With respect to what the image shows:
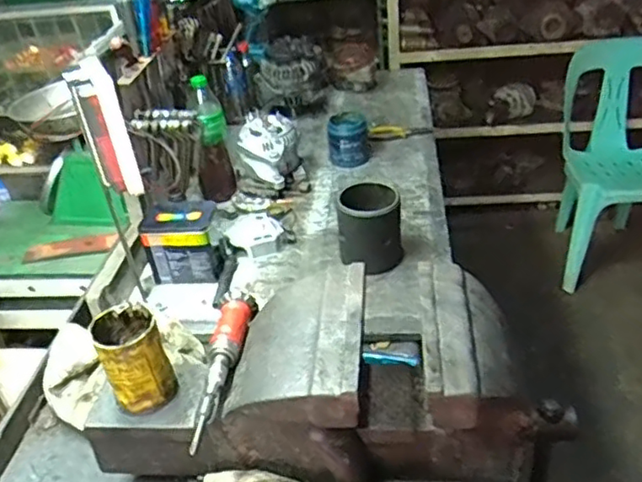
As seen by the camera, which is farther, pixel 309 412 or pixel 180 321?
pixel 180 321

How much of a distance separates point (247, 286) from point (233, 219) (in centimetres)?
21.3

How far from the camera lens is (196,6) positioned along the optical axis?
54.57 inches

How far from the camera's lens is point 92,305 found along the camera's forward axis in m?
1.000

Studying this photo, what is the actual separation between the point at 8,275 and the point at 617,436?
5.680 ft

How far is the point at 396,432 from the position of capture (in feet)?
2.240

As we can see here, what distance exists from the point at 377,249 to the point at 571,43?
166.8 cm

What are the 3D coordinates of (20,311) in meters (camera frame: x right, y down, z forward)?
(-0.706, 0.165, 1.430)

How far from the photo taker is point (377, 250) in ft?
3.567

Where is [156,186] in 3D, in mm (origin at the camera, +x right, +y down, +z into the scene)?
(-313, -103, 1156)

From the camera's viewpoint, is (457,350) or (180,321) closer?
(457,350)

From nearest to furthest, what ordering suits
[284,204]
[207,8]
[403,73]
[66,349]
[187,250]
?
[66,349] → [187,250] → [284,204] → [207,8] → [403,73]

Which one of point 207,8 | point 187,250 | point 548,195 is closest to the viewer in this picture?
point 187,250

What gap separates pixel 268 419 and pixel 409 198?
2.554 feet

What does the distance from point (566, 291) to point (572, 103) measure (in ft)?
2.518

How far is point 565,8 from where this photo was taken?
2281mm

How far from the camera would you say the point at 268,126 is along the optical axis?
51.92 inches

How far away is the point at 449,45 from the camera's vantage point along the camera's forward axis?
233.8 centimetres

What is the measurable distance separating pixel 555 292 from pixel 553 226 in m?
0.428

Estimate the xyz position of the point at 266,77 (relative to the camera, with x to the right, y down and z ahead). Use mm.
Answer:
(-139, -418, 1561)

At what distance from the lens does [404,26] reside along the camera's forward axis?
2.288m

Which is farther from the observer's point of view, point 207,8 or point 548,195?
point 548,195

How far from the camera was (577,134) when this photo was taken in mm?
2523
